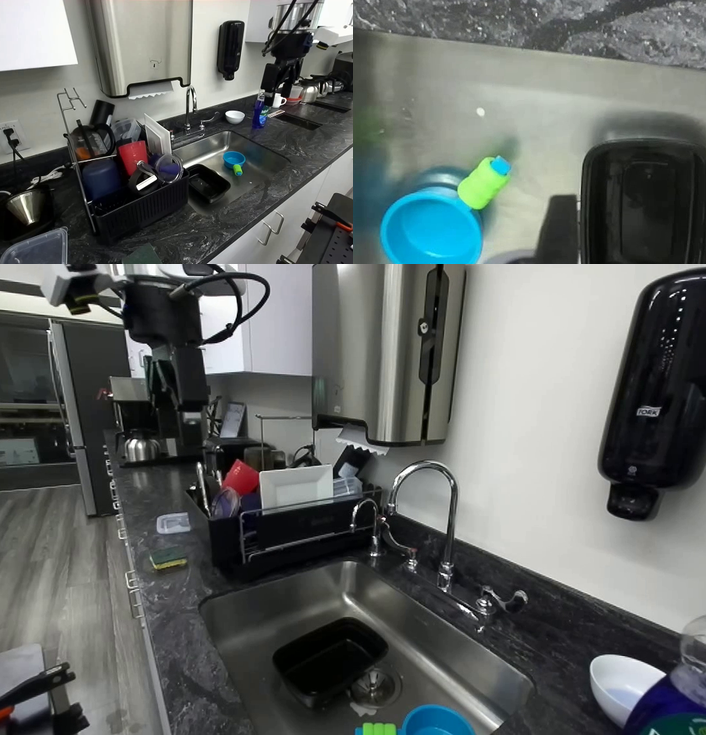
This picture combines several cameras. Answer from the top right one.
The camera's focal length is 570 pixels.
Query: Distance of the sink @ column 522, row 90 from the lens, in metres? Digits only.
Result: 0.662
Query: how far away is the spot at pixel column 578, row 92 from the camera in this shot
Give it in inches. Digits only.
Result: 25.6
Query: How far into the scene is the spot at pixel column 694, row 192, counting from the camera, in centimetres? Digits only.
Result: 66.0
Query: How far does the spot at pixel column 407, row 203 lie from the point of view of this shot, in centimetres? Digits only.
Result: 69.4
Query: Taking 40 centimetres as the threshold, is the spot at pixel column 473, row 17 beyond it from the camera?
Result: Yes
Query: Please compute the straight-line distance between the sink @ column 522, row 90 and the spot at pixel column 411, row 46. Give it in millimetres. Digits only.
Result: 128
